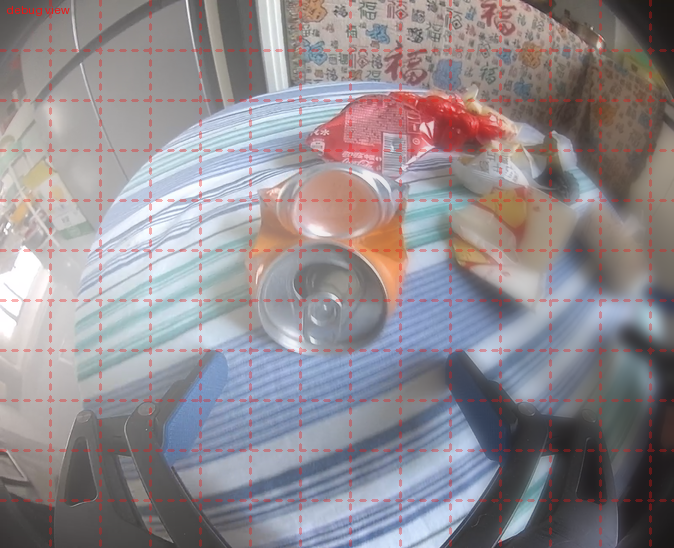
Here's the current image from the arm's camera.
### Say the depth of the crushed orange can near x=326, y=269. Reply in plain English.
Relative to the camera, the crushed orange can near x=326, y=269 sits at a depth of 9.5 cm.

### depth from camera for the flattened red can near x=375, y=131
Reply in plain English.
The distance between the lens and the flattened red can near x=375, y=131 is 17.7 cm.

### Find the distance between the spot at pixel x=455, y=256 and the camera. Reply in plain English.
From where the picture was taken, the spot at pixel x=455, y=256 is about 14.6 cm away.

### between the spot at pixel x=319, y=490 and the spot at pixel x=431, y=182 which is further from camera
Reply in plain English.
Of the pair the spot at pixel x=319, y=490 and the spot at pixel x=431, y=182, the one farther out is the spot at pixel x=431, y=182.

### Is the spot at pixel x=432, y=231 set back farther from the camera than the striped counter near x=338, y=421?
yes

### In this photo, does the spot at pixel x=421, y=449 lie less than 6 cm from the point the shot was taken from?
no

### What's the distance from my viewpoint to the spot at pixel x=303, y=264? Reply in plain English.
The spot at pixel x=303, y=264 sits 9.4 cm from the camera.

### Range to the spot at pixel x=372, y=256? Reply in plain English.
The depth of the spot at pixel x=372, y=256 is 9.3 cm.

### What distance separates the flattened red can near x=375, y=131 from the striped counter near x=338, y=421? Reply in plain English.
Measured point to point, the flattened red can near x=375, y=131 and the striped counter near x=338, y=421 are 19.4 cm apart.

